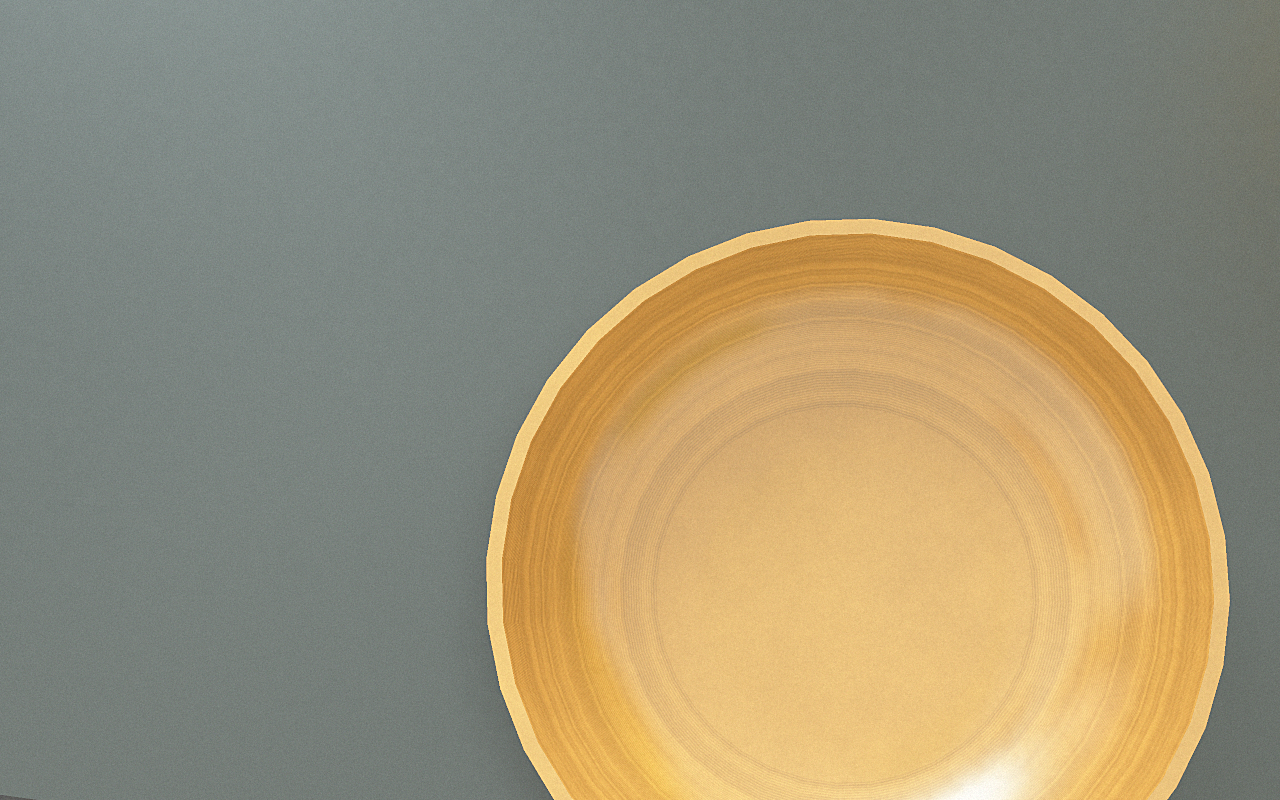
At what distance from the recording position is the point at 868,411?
46.9cm

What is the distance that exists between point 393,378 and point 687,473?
0.066 meters

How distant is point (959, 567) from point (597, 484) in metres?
0.077

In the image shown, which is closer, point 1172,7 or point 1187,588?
point 1187,588

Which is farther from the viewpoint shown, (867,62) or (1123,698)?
(867,62)

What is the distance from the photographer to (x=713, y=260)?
445mm

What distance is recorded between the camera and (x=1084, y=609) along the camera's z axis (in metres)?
0.457

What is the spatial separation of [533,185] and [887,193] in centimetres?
7.6

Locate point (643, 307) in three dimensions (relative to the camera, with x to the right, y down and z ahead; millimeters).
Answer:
(1, -18, 445)

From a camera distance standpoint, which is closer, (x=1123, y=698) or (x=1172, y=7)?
(x=1123, y=698)

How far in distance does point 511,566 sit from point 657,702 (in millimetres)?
44

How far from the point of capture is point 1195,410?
18.61 inches

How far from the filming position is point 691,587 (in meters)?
0.463

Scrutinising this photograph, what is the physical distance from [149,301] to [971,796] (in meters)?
0.200

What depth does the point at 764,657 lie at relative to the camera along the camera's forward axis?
0.461 meters

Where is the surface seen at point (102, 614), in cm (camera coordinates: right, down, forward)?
(-11.2, 4.5, 46.7)

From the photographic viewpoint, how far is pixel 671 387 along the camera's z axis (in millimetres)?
461

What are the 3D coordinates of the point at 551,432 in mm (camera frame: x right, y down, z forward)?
(-18, 6, 444)

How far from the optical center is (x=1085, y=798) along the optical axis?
0.440 m

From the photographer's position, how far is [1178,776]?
1.403 feet

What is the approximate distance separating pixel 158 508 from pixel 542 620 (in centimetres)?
8.8
